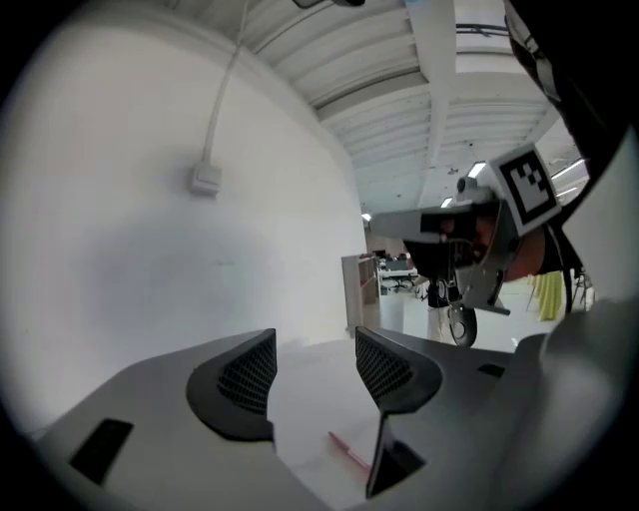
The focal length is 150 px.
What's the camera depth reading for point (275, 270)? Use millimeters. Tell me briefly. The camera sees point (275, 270) at a depth of 602 mm.
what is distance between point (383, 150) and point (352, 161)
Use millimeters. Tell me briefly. Going straight from point (383, 150) to point (352, 161) covers 503 mm.
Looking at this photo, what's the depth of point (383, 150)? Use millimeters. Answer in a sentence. The distance between the camera and point (383, 150) comes out to 1855 mm.
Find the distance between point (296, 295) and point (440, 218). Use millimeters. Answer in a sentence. The segment joining point (296, 295) and point (440, 218) has a length of 655 mm.
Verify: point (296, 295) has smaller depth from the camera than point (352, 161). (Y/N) Y
